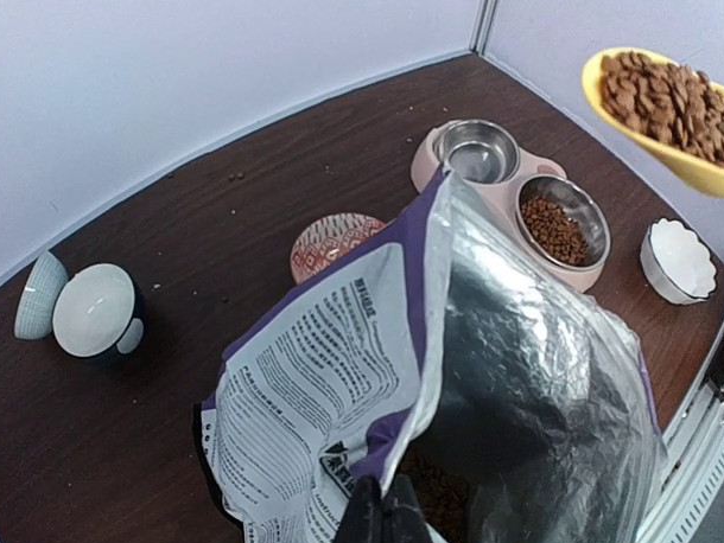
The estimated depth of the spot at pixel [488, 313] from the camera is 181 mm.
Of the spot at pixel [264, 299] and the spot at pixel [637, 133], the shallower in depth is the spot at pixel [637, 133].
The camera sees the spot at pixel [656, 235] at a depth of 466 mm.
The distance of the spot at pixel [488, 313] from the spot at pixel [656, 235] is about 468 mm.
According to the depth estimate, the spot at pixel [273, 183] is 533 mm from the camera.
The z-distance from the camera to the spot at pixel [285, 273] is 459 mm.
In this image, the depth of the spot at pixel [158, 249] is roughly 473 mm.
